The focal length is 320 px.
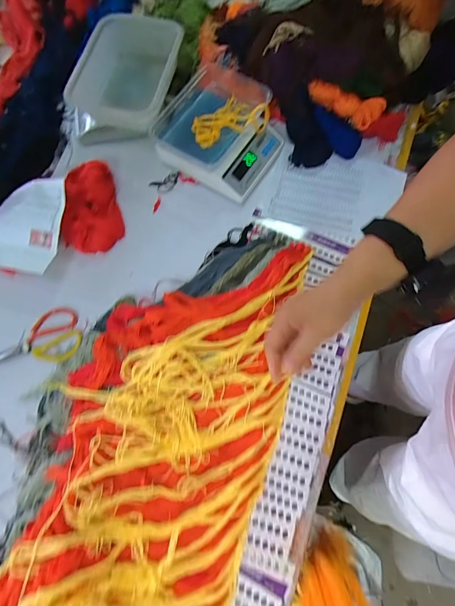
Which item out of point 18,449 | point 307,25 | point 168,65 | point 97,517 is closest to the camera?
point 97,517

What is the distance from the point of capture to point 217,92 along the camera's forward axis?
0.81 metres

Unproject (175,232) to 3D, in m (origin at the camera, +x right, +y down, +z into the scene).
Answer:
(-0.123, -0.169, 0.756)

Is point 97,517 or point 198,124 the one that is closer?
point 97,517

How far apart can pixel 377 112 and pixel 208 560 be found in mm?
951

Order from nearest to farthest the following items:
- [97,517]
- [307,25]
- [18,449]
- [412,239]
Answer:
[412,239] → [97,517] → [18,449] → [307,25]

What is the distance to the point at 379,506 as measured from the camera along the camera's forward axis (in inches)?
25.86

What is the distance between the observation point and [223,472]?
542mm

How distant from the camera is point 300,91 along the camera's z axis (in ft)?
2.47

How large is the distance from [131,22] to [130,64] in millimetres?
98

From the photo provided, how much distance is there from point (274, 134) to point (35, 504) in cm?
91.5

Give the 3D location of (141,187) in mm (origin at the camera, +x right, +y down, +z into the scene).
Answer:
(-216, -290, 795)

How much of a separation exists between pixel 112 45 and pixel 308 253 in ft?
2.37

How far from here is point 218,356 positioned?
595mm

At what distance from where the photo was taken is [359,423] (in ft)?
4.00

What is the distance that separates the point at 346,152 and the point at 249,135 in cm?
23.9

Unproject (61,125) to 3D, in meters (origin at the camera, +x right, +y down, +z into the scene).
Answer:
(-0.453, -0.487, 0.869)

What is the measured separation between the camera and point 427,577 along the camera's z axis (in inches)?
28.21

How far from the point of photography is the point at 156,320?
2.000ft

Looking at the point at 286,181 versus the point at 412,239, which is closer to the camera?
the point at 412,239

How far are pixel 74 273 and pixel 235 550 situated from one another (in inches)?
25.21

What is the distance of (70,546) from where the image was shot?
0.48 m

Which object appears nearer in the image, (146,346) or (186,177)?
(146,346)
